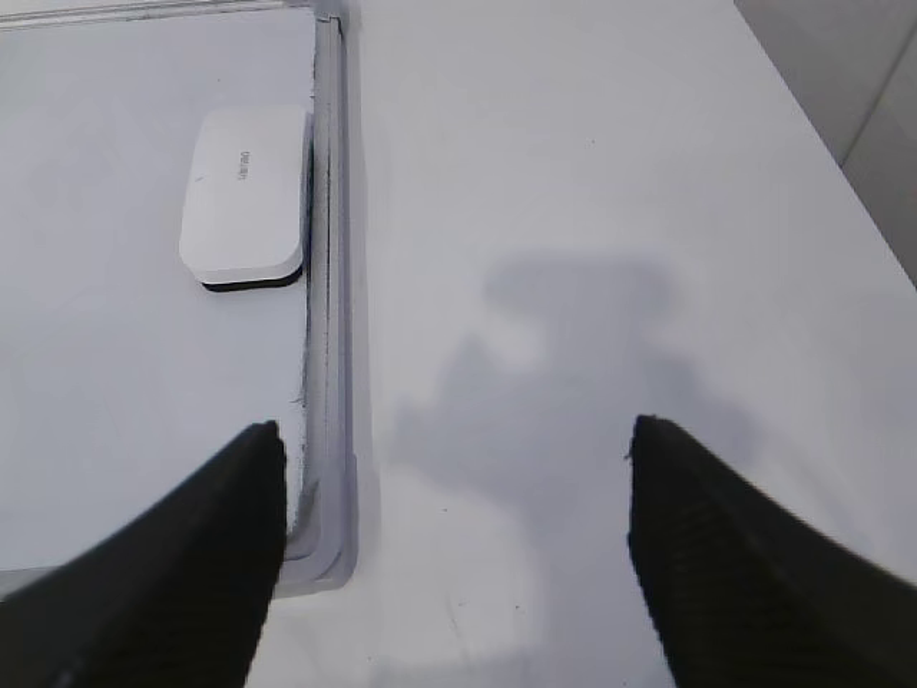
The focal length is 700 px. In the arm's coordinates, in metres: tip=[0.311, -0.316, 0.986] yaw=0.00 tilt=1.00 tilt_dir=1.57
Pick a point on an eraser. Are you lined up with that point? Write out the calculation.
Eraser: at (247, 198)
Spot straight below the gripper: (452, 644)
Offset right in the picture ≈ -0.106 m
Offset up in the picture ≈ 0.215 m
Picture right, in the arm's axes = (cos(yaw), sin(yaw)) = (cos(0.00), sin(0.00)) = (1.000, 0.000)
Picture up, in the arm's axes = (-sin(yaw), cos(yaw)) = (0.000, 1.000)
Move = offset right * picture right + offset up * picture up = -0.106 * (1.000, 0.000) + 0.215 * (0.000, 1.000) = (-0.106, 0.215) m
New position = tip + move = (0.311, -0.316) + (-0.106, 0.215) = (0.205, -0.101) m
Length of the move = sqrt((-0.106)^2 + 0.215^2) = 0.240 m
Lined up (within 0.02 m)? 0.240 >= 0.02, so no
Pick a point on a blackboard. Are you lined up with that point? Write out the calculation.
Blackboard: at (327, 552)
Spot straight below the gripper: (452, 644)
Offset right in the picture ≈ -0.051 m
Offset up in the picture ≈ 0.033 m
Picture right, in the arm's axes = (cos(yaw), sin(yaw)) = (cos(0.00), sin(0.00)) = (1.000, 0.000)
Picture up, in the arm's axes = (-sin(yaw), cos(yaw)) = (0.000, 1.000)
Move = offset right * picture right + offset up * picture up = -0.051 * (1.000, 0.000) + 0.033 * (0.000, 1.000) = (-0.051, 0.033) m
New position = tip + move = (0.311, -0.316) + (-0.051, 0.033) = (0.260, -0.283) m
Length of the move = sqrt((-0.051)^2 + 0.033^2) = 0.061 m
Lined up (within 0.02 m)? 0.061 >= 0.02, so no
